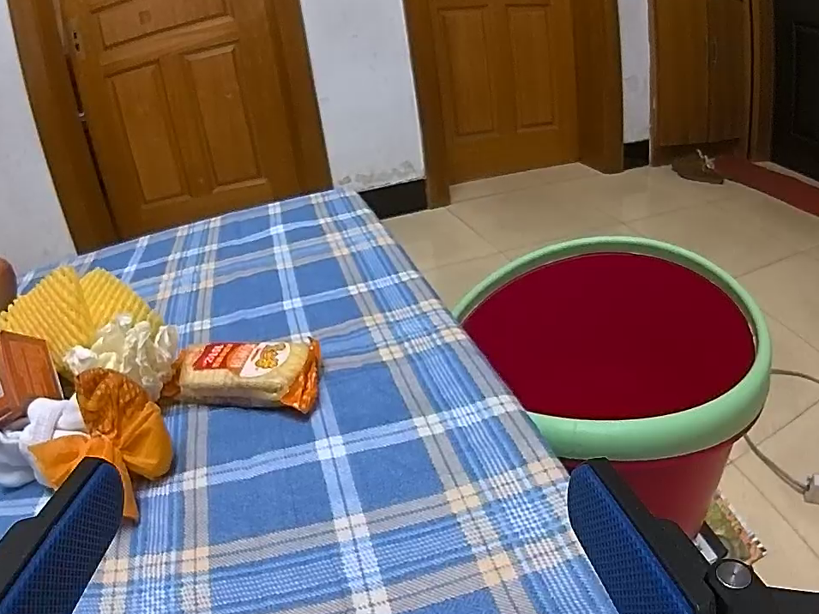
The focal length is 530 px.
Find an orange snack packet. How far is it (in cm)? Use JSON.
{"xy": [235, 373], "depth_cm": 27.5}
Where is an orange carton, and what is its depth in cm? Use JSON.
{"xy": [2, 373], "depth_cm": 22.9}
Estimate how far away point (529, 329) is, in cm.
44.6
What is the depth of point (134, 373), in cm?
26.7
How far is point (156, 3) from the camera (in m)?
1.652
